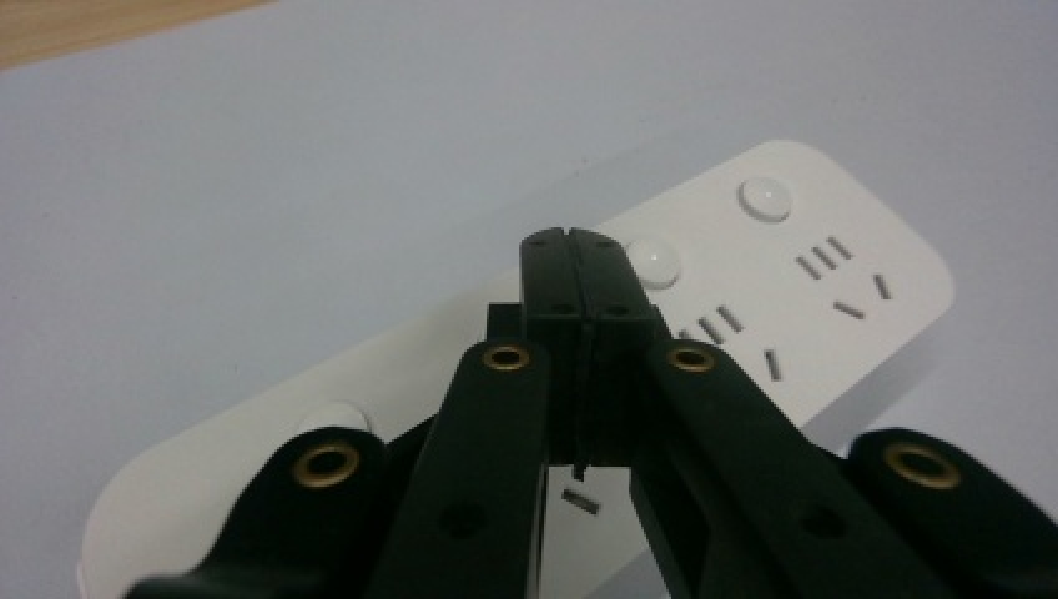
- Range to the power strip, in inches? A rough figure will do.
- About 6 inches
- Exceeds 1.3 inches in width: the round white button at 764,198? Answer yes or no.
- No
